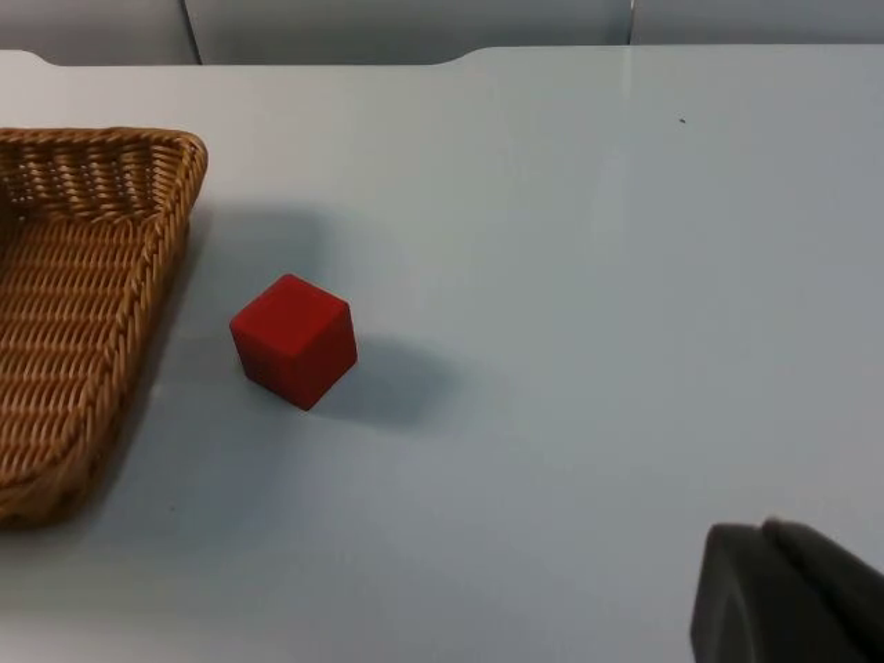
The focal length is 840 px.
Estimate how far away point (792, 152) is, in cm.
64.4
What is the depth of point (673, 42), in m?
0.795
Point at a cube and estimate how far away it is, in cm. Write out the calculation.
Position in the image: (293, 341)
Edge pixels: (256, 298), (338, 380)
Size in the image = sqrt((338 - 256)^2 + (380 - 298)^2) = 116 px
True size: about 6.8 cm
Depth = focal length * true size / size in the image = 840 * 6.8 / 116 = 49.2 cm
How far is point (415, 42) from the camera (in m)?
0.803
